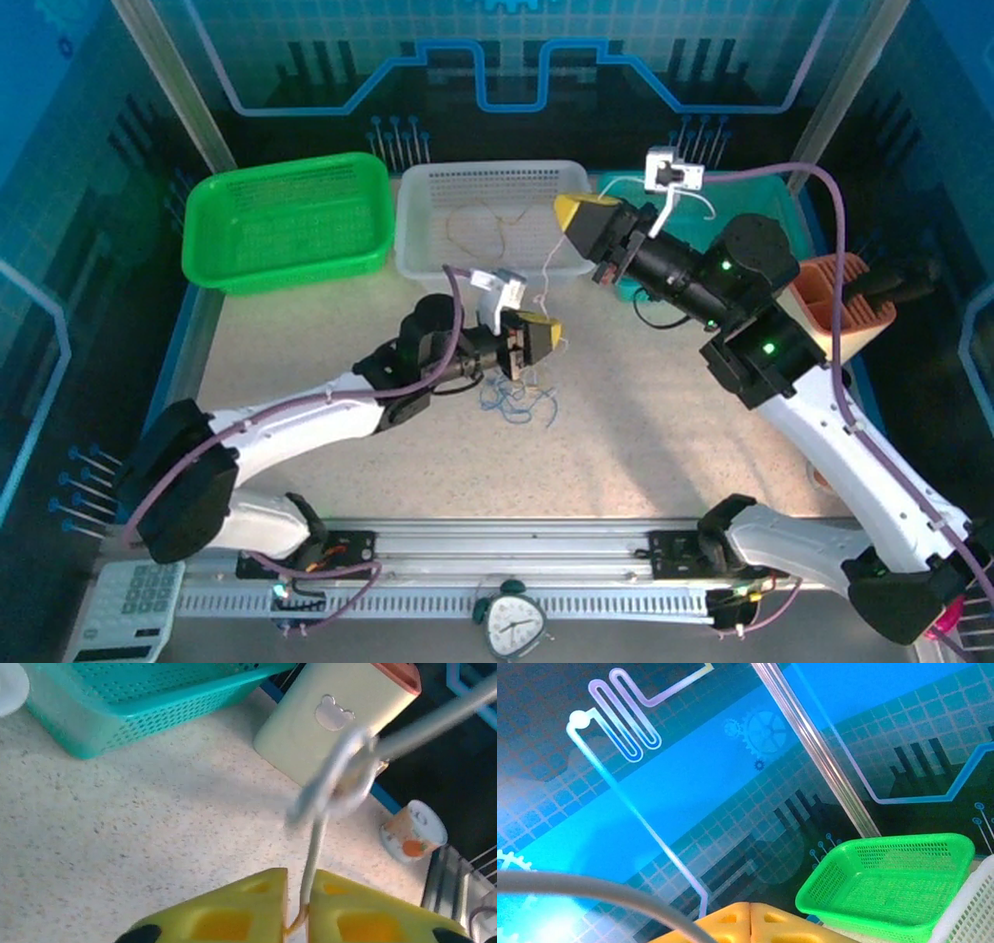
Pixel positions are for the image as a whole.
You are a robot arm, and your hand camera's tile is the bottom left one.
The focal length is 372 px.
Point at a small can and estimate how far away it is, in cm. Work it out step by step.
Pixel: (413, 831)
Edges: (396, 814), (429, 853)
Size in pixels = √((429 - 396)² + (853 - 814)²) = 51 px
Actual size ≈ 6.8 cm
Depth = focal length · actual size / size in pixels = 372 · 6.8 / 51 = 49.6 cm
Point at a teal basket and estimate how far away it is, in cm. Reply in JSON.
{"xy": [128, 668], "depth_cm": 47.9}
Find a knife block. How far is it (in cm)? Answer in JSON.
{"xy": [338, 710], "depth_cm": 45.2}
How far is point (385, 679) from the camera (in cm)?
41.7
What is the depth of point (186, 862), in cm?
34.6
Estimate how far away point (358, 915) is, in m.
0.071
